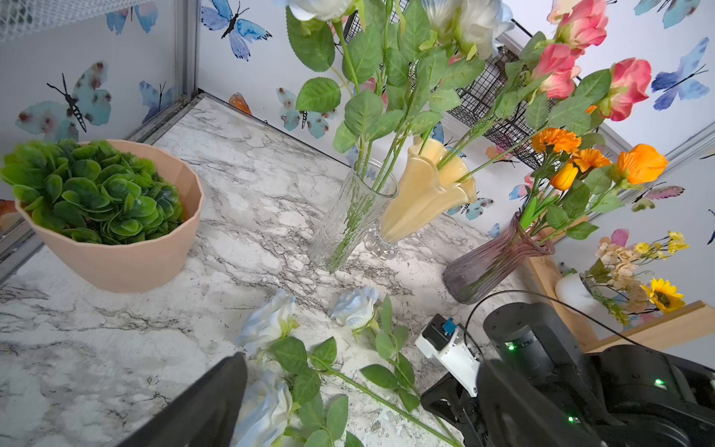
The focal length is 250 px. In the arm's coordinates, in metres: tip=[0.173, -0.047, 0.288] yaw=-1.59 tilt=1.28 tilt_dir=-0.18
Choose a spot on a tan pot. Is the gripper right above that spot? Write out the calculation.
Tan pot: pixel (132, 267)
Going straight down, the gripper lands at: (250, 438)
Error right in the image ≈ -0.156 m
Error up in the image ≈ 0.121 m
Image right, in the arm's axes = (cos(yaw), sin(yaw)) = (cos(-1.59), sin(-1.59)) = (-0.019, -1.000)
Image up, in the arm's axes = (-sin(yaw), cos(yaw)) = (1.000, -0.019)
Move = error right × image right + error up × image up = -0.156 × (-0.019, -1.000) + 0.121 × (1.000, -0.019) = (0.124, 0.154) m
New position = tip + move = (0.173, -0.047) + (0.124, 0.154) = (0.297, 0.107) m
Distance to move = √(0.124² + 0.154²) = 0.198 m
Lined up (within 0.02 m)? 0.198 ≥ 0.02, so no
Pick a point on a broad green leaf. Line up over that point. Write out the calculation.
Broad green leaf: pixel (318, 97)
Going straight down, the gripper lands at: (250, 438)
Error right in the image ≈ -0.041 m (measured parallel to the ground, though from here the point appears right of the landing spot)
Error up in the image ≈ 0.251 m
Image right, in the arm's axes = (cos(yaw), sin(yaw)) = (cos(-1.59), sin(-1.59)) = (-0.019, -1.000)
Image up, in the arm's axes = (-sin(yaw), cos(yaw)) = (1.000, -0.019)
Move = error right × image right + error up × image up = -0.041 × (-0.019, -1.000) + 0.251 × (1.000, -0.019) = (0.252, 0.036) m
New position = tip + move = (0.173, -0.047) + (0.252, 0.036) = (0.425, -0.011) m
Distance to move = √(0.252² + 0.036²) = 0.255 m
Lined up before moving (within 0.02 m)? 0.255 ≥ 0.02, so no
